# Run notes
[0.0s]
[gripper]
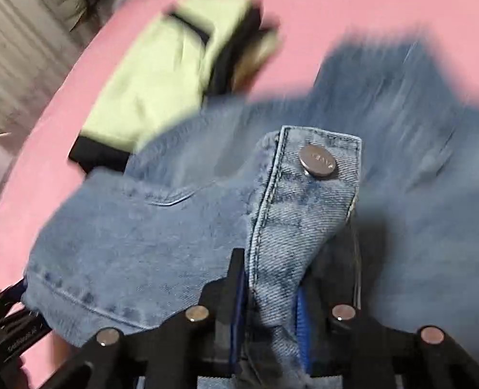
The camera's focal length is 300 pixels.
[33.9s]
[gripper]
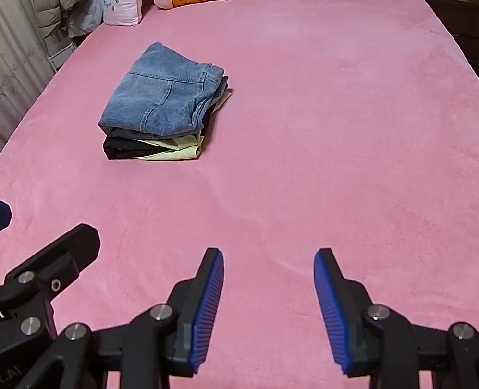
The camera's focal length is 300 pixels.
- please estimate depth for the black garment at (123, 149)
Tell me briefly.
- The depth is 26.5 inches.
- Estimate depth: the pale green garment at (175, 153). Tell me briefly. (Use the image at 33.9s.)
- Around 25.6 inches.
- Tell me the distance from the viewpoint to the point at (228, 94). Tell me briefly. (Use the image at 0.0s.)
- About 12.1 inches from the camera.
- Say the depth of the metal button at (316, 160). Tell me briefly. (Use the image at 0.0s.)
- Its depth is about 4.4 inches.
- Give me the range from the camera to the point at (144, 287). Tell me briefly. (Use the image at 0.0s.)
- Close to 6.4 inches.
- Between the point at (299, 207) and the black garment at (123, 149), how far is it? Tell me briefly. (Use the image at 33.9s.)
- 17.2 inches or so.
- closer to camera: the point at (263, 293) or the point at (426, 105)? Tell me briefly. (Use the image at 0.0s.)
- The point at (263, 293) is in front.
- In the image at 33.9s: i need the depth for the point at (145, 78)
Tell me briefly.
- The camera is 28.4 inches from the point at (145, 78).
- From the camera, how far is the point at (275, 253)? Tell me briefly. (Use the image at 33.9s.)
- The depth is 19.5 inches.
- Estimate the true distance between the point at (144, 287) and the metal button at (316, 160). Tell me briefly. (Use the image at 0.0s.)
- Around 4.8 inches.
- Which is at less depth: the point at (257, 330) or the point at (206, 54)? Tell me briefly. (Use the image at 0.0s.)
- The point at (257, 330), it seems.
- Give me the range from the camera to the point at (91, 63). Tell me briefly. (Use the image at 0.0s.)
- It's about 32.6 inches away.
